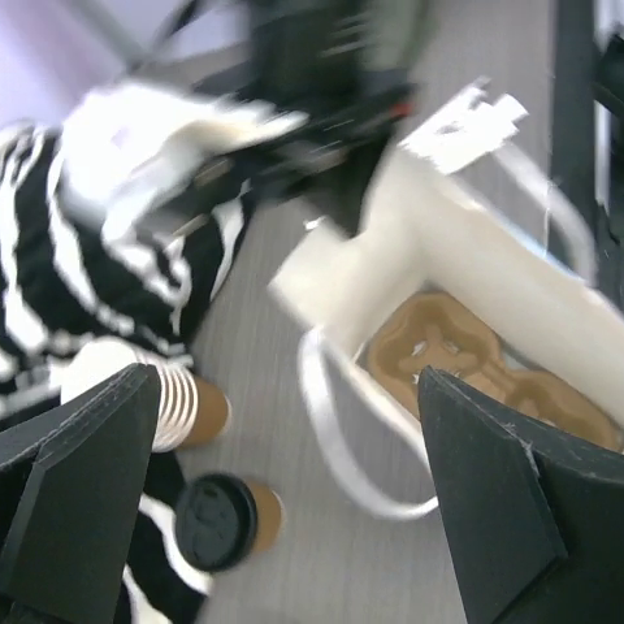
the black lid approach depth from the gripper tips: 2.4 in
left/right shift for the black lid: 2.8 in left
